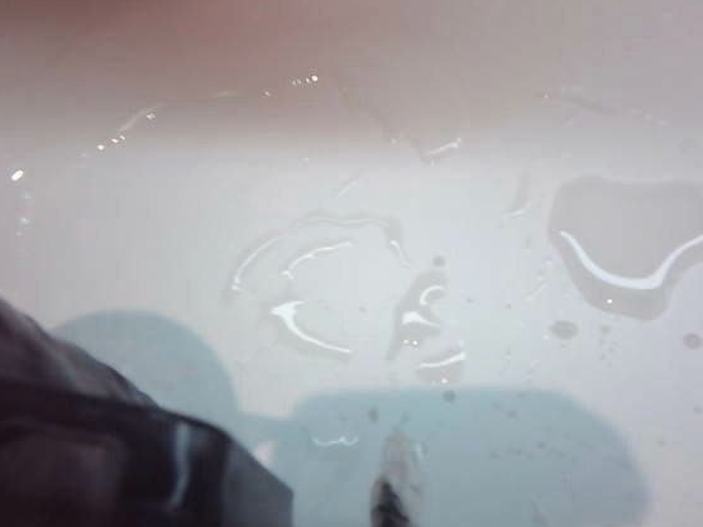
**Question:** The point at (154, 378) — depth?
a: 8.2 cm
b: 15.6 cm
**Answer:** b

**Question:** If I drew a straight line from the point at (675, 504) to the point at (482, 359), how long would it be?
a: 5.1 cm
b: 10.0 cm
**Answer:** a

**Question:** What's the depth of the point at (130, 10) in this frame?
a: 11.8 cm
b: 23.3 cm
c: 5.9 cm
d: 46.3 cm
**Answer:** b

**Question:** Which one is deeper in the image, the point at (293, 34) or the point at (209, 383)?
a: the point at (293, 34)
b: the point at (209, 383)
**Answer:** a

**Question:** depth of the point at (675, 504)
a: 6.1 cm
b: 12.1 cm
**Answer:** b

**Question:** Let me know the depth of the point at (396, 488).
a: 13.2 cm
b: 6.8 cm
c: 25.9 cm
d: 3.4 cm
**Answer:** a

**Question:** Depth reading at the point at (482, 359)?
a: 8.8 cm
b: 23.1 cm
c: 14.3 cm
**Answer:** c

